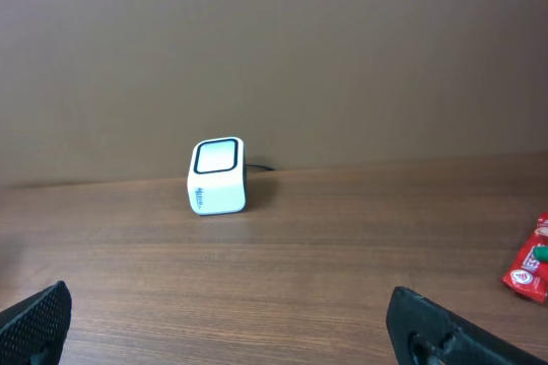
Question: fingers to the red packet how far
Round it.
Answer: 14 inches

